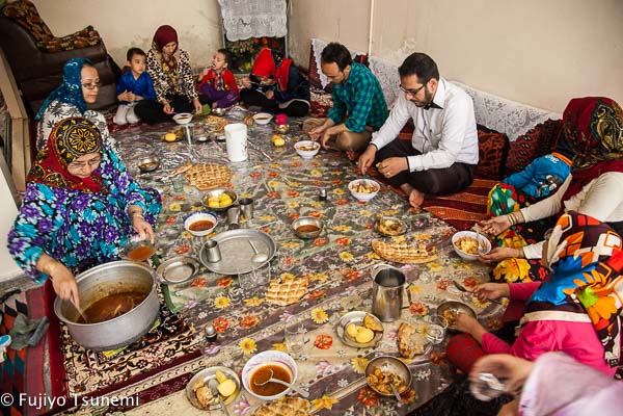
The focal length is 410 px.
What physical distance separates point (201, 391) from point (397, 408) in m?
0.75

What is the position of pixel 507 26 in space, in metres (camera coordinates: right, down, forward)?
(1.63, -1.50, 3.37)

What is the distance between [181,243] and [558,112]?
2970 millimetres

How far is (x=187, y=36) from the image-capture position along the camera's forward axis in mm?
6930

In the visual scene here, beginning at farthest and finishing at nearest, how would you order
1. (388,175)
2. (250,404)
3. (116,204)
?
(388,175)
(116,204)
(250,404)

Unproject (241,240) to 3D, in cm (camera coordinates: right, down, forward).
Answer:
(-42, 20, 245)

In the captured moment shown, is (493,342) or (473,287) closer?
(493,342)

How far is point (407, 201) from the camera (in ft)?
9.95

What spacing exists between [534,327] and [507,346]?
24cm

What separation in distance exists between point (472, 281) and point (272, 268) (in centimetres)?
111

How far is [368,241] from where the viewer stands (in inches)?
101

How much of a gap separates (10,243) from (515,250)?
2.46 m

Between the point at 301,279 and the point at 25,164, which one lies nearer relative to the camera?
the point at 301,279

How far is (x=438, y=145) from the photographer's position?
3.14 meters

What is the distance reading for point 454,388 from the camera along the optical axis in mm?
1498

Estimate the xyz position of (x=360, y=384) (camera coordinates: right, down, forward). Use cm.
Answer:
(20, 71, 165)

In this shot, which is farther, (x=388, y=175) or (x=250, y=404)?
(x=388, y=175)

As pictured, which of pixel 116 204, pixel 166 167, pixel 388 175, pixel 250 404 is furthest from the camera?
pixel 166 167

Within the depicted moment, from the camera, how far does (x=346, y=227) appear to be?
8.87ft

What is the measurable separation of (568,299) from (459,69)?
313cm

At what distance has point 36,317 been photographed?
7.13ft

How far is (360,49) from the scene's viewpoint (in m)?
5.31

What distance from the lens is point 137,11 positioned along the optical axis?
6391 mm
